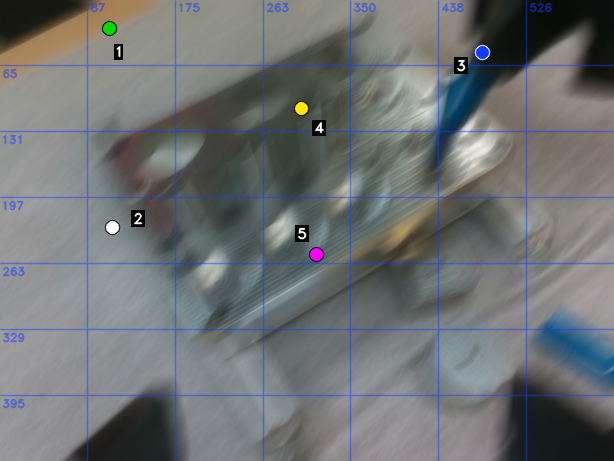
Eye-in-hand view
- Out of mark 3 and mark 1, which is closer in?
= mark 3
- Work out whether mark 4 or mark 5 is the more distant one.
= mark 4
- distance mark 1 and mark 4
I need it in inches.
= 10.8
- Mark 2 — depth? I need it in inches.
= 18.7
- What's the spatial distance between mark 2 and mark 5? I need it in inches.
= 7.4
